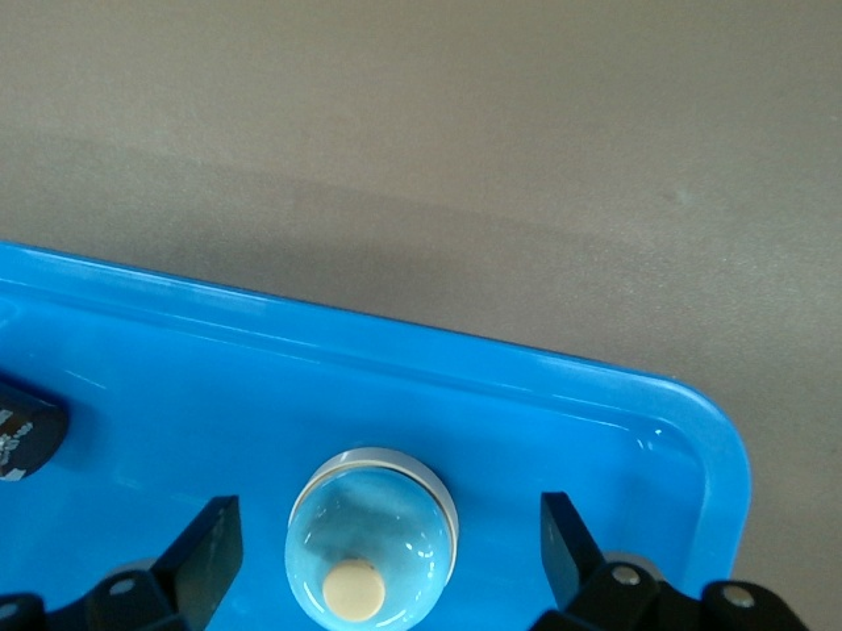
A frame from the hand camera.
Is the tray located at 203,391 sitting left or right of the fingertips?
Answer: left
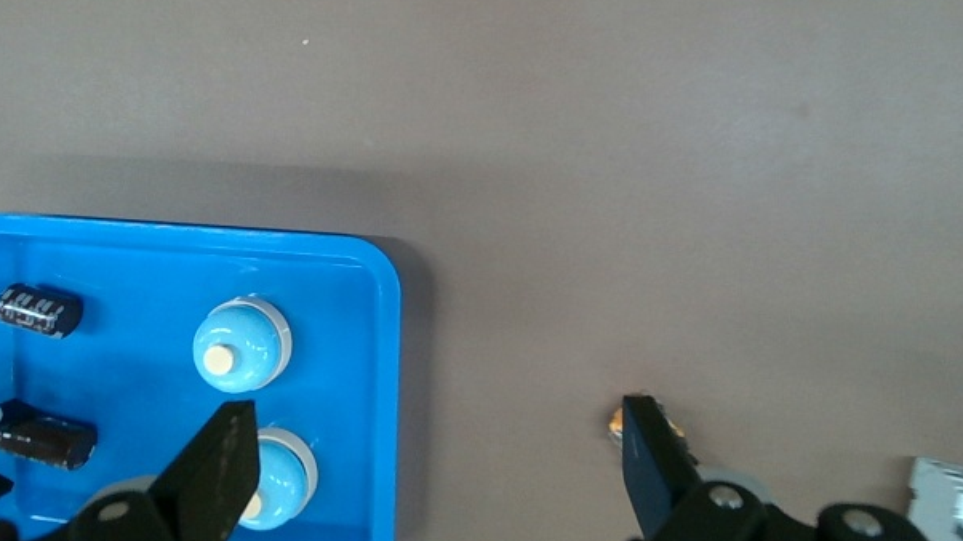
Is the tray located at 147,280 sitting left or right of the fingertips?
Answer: left
